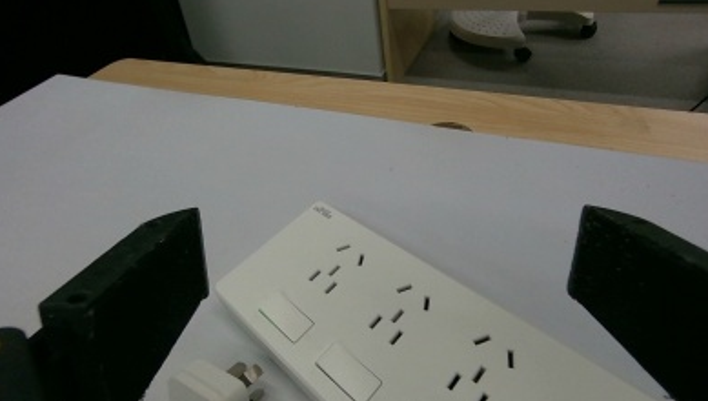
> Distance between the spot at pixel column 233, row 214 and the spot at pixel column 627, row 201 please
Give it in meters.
0.268 m
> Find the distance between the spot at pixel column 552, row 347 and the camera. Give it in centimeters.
17.2 cm
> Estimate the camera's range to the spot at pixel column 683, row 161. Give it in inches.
10.6 in
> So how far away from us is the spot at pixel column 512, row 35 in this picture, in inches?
62.2 in
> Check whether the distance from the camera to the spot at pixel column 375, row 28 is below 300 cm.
Yes
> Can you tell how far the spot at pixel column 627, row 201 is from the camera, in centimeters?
25.3 cm
